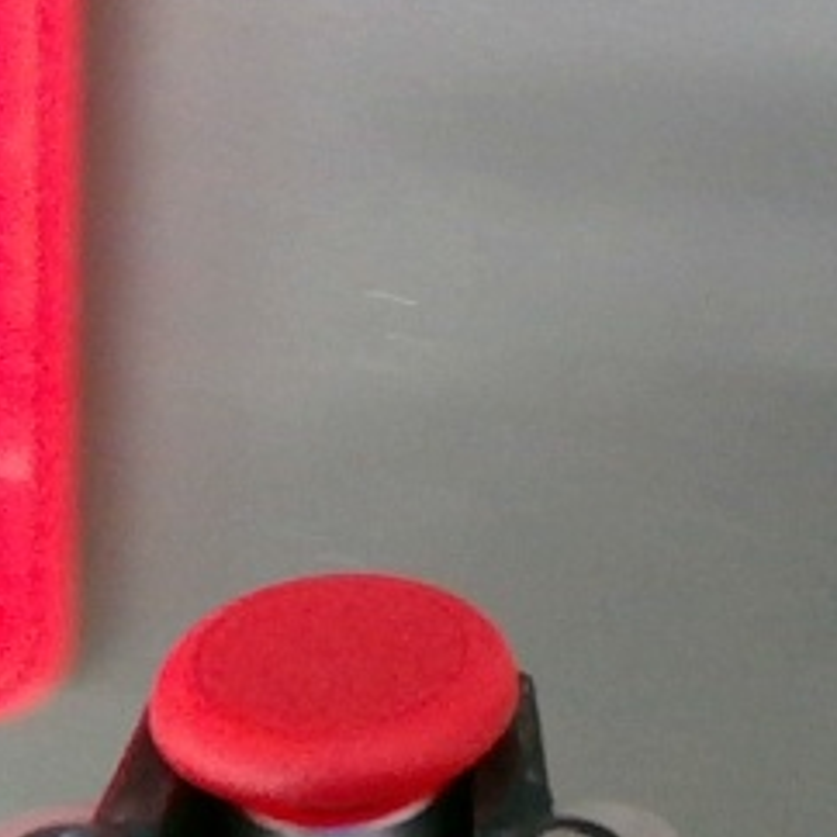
Jaw opening for the red-capped button? No need to be exact. Say it as you would aloud.
=> thirty-eight millimetres
